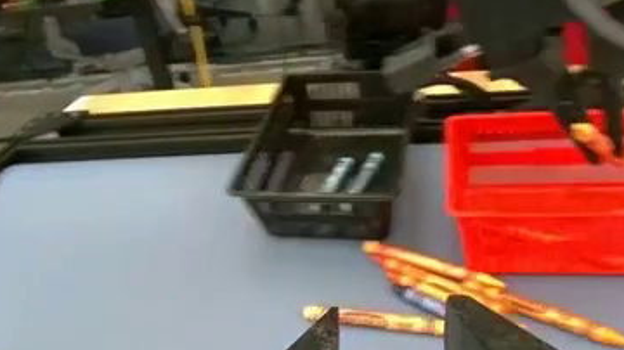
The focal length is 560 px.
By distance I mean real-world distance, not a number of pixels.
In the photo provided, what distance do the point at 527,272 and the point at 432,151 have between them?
167 mm

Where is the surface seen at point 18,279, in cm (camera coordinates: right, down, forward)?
(-20.7, 7.4, 39.4)

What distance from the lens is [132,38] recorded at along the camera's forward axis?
2.595m

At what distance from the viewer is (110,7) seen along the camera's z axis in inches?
72.05

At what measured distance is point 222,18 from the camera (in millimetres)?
3786

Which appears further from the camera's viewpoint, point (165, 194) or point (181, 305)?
point (165, 194)

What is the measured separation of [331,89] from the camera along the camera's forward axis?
0.479m

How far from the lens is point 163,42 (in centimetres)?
213.0

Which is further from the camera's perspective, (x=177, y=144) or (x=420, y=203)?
(x=177, y=144)

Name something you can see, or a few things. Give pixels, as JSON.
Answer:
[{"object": "black basket", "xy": [325, 181]}]

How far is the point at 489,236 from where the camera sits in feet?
1.023

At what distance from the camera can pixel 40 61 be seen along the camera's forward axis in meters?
3.492

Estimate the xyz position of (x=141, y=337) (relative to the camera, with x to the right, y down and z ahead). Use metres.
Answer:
(-0.101, 0.096, 0.328)

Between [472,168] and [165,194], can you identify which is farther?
[165,194]

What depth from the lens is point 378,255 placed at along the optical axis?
356 millimetres

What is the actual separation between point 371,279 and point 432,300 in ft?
0.145

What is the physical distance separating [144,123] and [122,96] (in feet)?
0.353

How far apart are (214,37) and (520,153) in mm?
3418
